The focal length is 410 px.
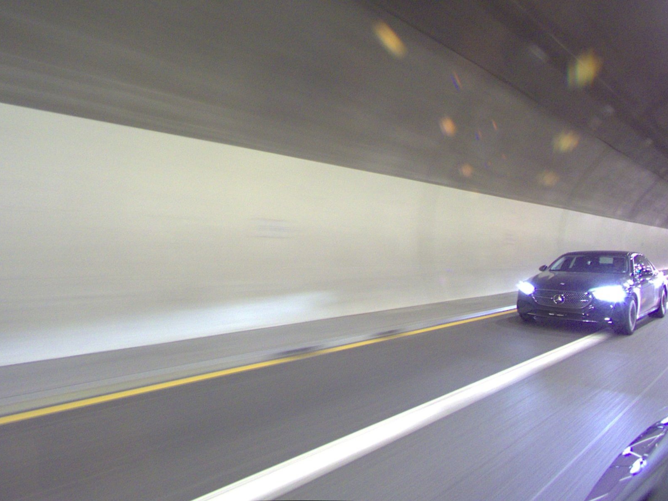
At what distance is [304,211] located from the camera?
317 inches

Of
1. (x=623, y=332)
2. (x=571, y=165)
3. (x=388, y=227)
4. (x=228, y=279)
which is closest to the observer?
(x=228, y=279)

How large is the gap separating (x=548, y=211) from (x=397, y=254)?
9.29 metres

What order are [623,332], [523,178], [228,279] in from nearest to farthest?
[228,279]
[623,332]
[523,178]

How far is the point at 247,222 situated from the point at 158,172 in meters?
1.75

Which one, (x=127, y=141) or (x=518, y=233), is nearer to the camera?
(x=127, y=141)

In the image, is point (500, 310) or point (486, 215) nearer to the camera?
point (500, 310)

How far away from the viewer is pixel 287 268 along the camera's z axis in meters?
7.69

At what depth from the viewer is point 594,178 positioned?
18.1m

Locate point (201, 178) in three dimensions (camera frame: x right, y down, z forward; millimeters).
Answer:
(-2116, -1105, 6471)

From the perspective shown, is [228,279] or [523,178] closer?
[228,279]

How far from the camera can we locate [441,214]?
11434 millimetres

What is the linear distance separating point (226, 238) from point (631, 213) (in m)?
25.3

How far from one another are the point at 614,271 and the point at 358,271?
5.06m

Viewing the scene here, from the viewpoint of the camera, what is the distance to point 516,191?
14108mm

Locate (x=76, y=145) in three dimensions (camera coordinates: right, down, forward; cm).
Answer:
(-338, -132, 520)

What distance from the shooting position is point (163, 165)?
603 cm

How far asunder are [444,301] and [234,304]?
6.06m

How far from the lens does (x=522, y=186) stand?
1425cm

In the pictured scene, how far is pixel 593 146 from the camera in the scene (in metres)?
15.7

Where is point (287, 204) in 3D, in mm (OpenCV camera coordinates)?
(-894, -832, 7753)

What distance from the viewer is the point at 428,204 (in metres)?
10.9

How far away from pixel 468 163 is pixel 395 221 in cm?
308
